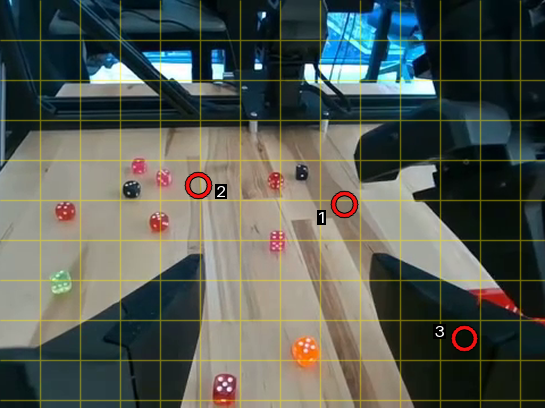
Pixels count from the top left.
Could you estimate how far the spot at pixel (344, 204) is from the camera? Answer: 40.4 cm.
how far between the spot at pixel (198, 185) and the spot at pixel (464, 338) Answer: 36.6 cm.
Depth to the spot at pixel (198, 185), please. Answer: 41.1 cm.
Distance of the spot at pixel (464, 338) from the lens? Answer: 6.7 cm.
